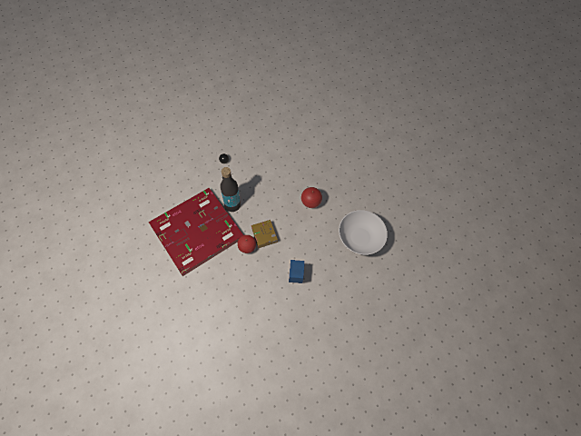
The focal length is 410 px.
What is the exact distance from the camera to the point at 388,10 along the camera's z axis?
2004mm

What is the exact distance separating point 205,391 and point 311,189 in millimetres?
749

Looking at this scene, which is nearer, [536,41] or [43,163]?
[43,163]

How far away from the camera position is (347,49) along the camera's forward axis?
1.875 metres

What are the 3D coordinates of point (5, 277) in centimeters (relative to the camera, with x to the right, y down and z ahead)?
(-94.9, 19.8, 135.1)

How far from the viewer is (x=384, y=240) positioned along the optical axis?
1413 millimetres

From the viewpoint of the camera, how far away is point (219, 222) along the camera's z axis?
1437 millimetres

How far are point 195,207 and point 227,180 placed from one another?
0.710ft

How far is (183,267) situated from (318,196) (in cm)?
52.6

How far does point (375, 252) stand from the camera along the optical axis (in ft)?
4.543

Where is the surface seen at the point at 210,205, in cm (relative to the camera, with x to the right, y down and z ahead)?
(-29.1, -4.4, 146.6)

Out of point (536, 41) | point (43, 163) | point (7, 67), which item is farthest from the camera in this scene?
point (536, 41)

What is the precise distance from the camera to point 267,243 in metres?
1.418

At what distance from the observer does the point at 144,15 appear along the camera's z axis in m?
1.925

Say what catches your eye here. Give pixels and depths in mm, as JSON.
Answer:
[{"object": "bowl", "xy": [362, 232], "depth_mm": 1466}, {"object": "box", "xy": [264, 233], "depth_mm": 1424}, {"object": "bottle", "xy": [230, 191], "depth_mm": 1357}]

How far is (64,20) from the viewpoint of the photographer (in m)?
1.893

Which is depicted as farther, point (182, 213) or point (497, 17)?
point (497, 17)

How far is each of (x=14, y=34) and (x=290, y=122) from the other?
1.333m
